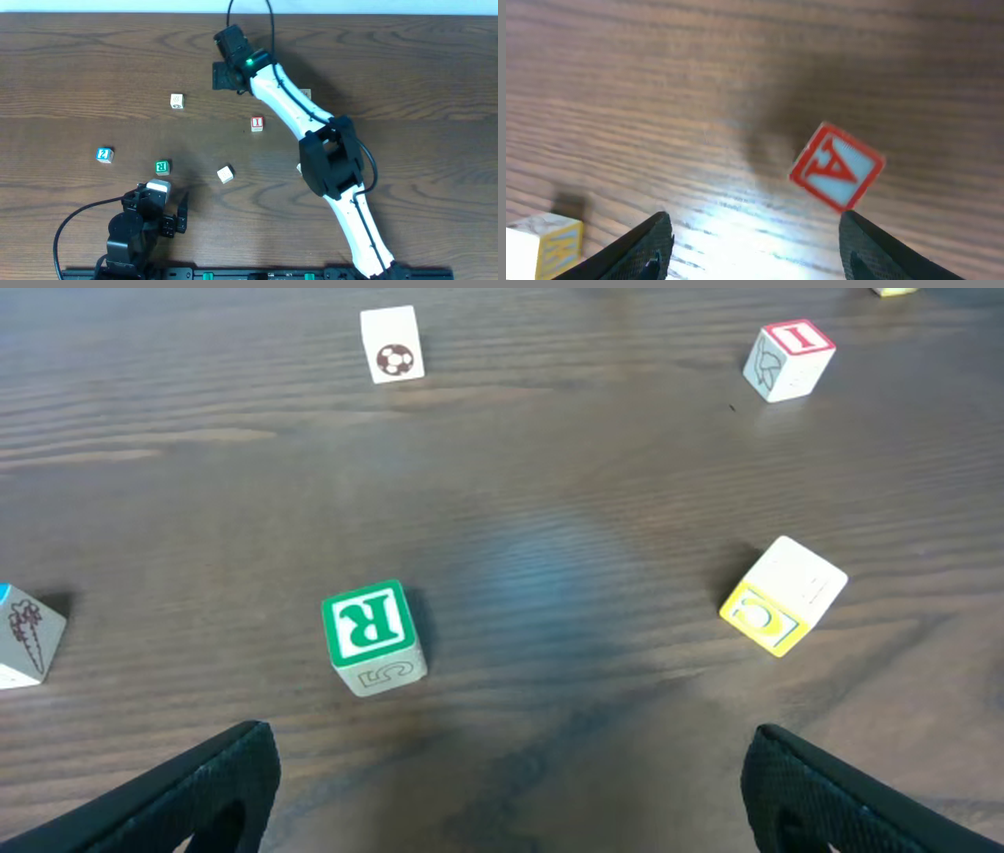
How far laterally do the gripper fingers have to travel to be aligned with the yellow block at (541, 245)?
My estimate is 4.8 inches left.
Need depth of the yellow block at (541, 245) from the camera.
Depth: 5.7 inches.
